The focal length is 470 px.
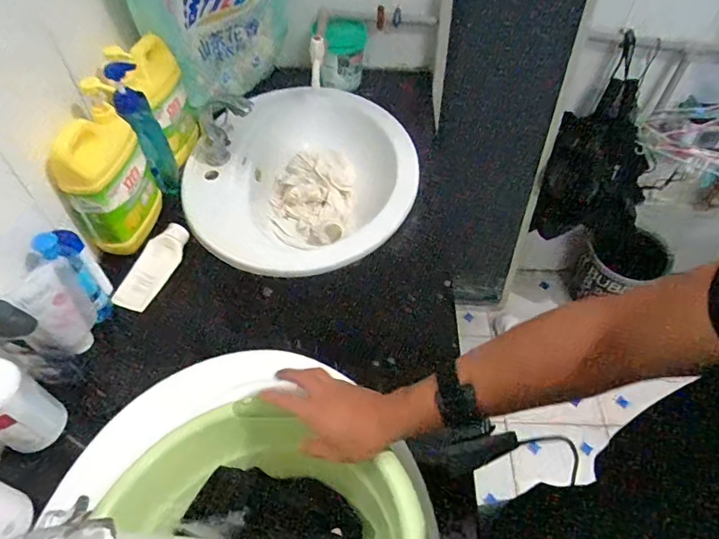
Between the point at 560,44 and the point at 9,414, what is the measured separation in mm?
1289

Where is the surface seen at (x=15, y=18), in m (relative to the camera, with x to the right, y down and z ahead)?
(-0.438, -0.320, 0.598)

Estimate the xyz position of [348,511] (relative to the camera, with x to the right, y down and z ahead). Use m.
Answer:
(-0.013, 0.298, 0.578)

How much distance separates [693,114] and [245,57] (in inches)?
41.61

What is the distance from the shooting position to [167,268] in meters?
0.772

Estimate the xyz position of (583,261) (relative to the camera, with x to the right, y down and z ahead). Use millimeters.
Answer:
(686, -25, 1441)

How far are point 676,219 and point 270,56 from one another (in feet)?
4.126

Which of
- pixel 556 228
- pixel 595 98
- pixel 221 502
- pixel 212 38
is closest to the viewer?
pixel 221 502

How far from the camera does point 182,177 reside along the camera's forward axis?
0.881 meters

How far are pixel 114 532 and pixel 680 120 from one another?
136.7cm

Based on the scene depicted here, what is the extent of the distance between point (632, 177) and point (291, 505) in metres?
1.226

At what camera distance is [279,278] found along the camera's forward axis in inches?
30.38

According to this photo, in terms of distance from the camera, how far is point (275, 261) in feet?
2.593

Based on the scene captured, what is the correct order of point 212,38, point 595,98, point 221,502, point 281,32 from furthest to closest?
point 595,98 > point 281,32 > point 212,38 > point 221,502

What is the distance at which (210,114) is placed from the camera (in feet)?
2.872

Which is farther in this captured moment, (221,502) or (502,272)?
(502,272)

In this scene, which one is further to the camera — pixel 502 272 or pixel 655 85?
pixel 502 272

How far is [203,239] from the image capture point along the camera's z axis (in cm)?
80.3

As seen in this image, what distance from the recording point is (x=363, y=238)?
810mm

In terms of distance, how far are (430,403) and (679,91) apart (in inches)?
43.02

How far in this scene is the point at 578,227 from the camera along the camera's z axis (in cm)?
147.5

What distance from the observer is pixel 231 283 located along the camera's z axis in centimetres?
76.7
